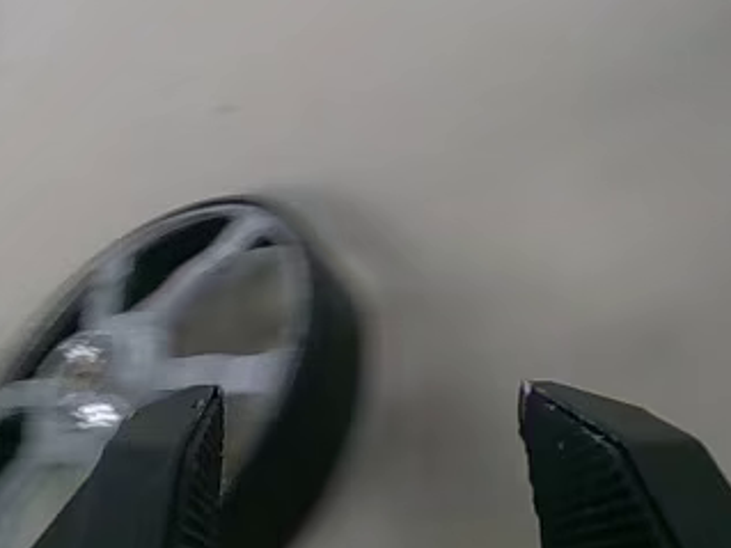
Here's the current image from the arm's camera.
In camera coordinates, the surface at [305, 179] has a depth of 17.6 cm.
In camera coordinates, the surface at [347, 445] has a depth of 14.3 cm.
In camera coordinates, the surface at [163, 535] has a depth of 6.7 cm.
